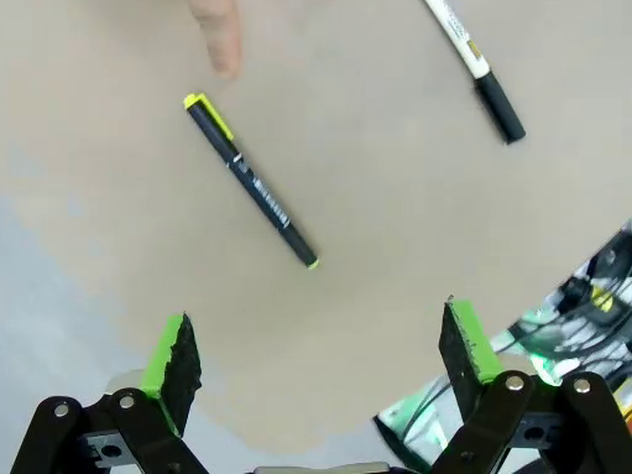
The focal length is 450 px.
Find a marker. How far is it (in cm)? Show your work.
Pixel: (199, 108)
Edges: (190, 94), (314, 268)
Size in the image = √((314 − 190)² + (268 − 94)²) = 214 px
Actual size ≈ 13.5 cm
Depth = focal length × actual size / size in the image = 450 × 13.5 / 214 = 28.4 cm
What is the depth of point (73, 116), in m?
0.269
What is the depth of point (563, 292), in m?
0.447
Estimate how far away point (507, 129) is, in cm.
26.6
